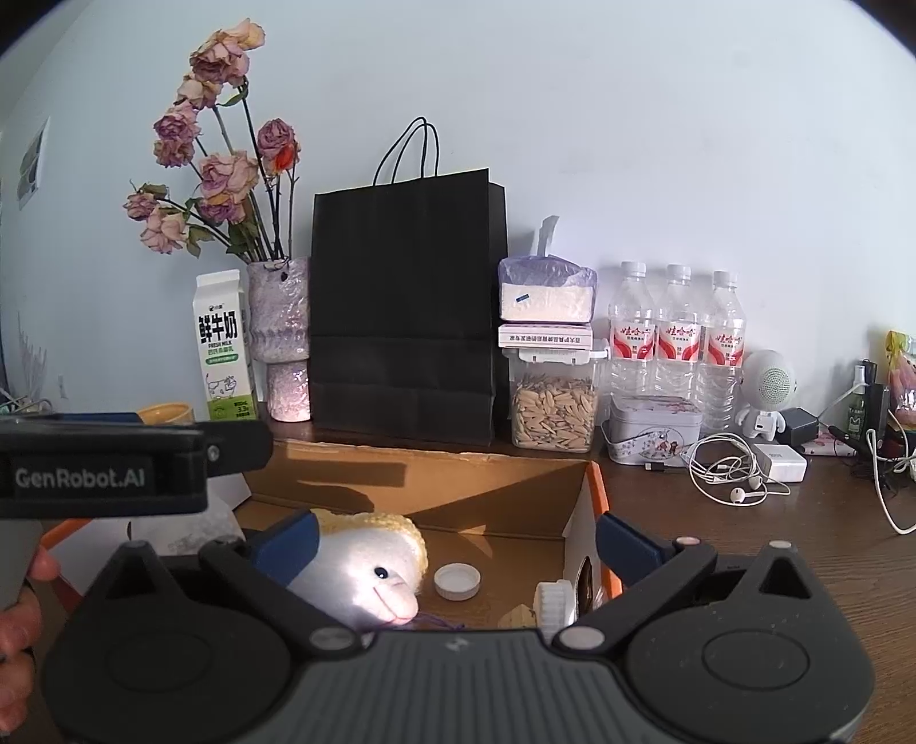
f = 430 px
Given that the plush toy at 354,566 won't move, must the cardboard box at 513,518 go left or right to reach it?
left
If the white bottle cap at 456,582 had to go to where the plush toy at 354,566 is, what would the move be in the camera's left/right, up/down and forward/back directions? (Unit: centimeters)
4.4 to the left, 4.3 up, 8.9 back
The cardboard box at 513,518 stays put while the plush toy is moved to it. Is that move closer to the camera or farther from the camera?
farther
Considering only width, is the white bottle cap at 456,582 narrow enough to pass between fingers opened to 1.4cm?
no
